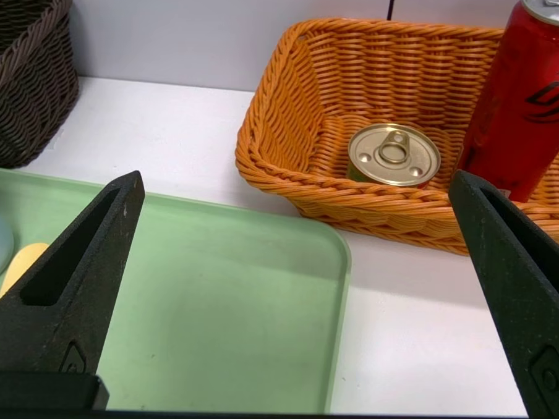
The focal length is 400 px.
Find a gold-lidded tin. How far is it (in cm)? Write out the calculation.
Location: (393, 154)
Endpoints: (348, 149), (440, 160)
Size in the image = √((440 − 348)² + (160 − 149)²) = 93 px
Physical size ≈ 6.5 cm
Distance from the camera = focal length × physical size ÷ size in the image = 400 × 6.5 ÷ 93 = 28.0 cm
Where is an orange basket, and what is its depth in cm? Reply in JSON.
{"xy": [357, 73], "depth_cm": 35.8}
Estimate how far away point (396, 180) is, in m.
0.276
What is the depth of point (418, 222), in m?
0.258
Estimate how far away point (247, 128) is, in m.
0.263
